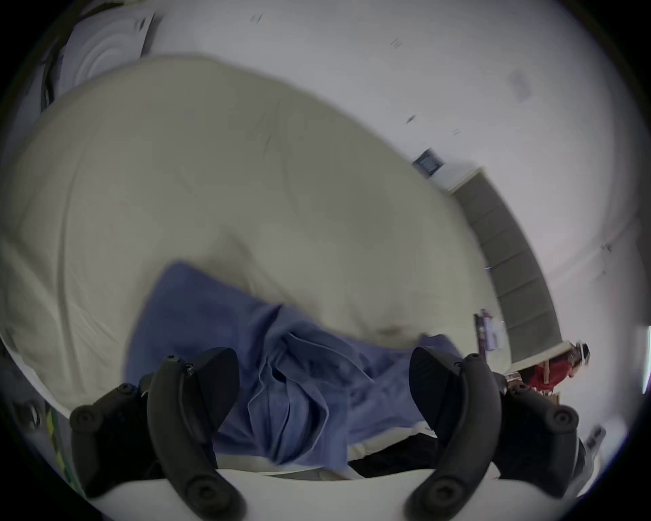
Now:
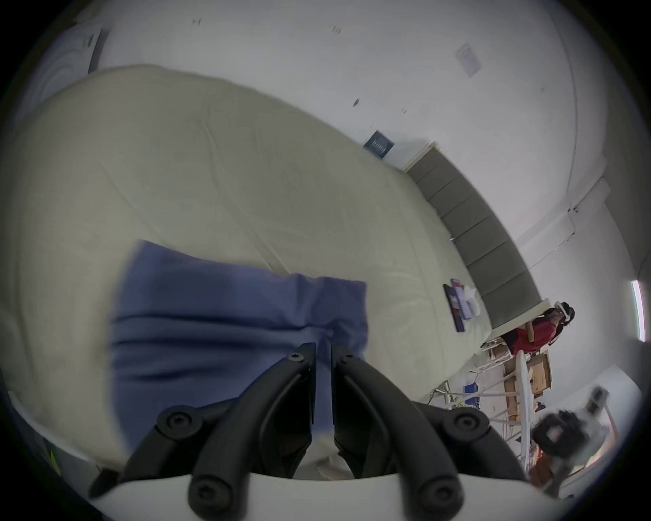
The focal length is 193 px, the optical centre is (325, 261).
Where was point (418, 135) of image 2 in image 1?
[467, 157]
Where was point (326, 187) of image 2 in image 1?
[382, 209]
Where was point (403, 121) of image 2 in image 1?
[454, 142]
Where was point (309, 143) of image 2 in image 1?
[367, 161]
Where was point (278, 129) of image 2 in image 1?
[339, 144]
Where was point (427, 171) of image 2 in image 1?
[472, 196]
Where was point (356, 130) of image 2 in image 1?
[409, 147]
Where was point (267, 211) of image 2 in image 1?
[333, 231]
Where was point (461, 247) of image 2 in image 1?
[495, 277]
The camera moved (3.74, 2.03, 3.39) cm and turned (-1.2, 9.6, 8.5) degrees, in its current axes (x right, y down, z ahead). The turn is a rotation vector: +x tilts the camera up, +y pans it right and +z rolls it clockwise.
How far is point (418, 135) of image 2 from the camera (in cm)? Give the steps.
Match in image 1: (467, 157)
Lens distortion: too large to triangulate
Depth ≈ 103.2 cm
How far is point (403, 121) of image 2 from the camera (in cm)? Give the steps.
Match in image 1: (454, 142)
Lens distortion: too large to triangulate
Depth ≈ 94.2 cm
